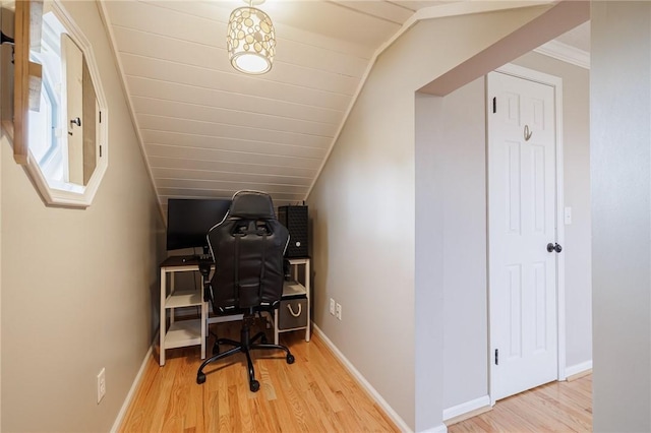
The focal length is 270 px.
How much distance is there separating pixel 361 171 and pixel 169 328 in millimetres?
2087

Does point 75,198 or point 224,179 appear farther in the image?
point 224,179

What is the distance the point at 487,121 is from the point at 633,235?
1.25m

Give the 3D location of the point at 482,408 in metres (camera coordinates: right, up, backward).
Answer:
(0.95, -1.16, -1.63)

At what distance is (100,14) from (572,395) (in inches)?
137

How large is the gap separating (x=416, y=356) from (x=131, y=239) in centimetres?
181

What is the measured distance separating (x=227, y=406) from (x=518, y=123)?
8.38 feet

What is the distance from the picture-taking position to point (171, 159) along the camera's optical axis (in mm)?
2193

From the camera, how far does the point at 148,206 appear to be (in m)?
2.22

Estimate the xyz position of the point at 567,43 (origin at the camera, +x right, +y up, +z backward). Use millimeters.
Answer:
(1643, 1179, -1840)

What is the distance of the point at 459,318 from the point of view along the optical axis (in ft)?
5.19

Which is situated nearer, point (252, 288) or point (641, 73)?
point (641, 73)

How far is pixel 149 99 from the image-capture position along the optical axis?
5.68ft

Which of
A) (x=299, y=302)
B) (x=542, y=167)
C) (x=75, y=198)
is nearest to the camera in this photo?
(x=75, y=198)

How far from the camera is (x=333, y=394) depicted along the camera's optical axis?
1.74 metres

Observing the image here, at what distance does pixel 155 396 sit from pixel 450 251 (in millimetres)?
2011

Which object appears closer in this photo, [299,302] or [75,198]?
[75,198]

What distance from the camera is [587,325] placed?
199 centimetres

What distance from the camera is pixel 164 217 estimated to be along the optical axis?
9.34 feet

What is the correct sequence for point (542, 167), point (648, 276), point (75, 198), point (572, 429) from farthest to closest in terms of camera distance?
point (542, 167) → point (572, 429) → point (75, 198) → point (648, 276)

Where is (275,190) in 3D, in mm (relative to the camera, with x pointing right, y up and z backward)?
(-526, 271, -2828)

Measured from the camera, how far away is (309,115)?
204cm

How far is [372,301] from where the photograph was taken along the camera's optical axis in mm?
1722
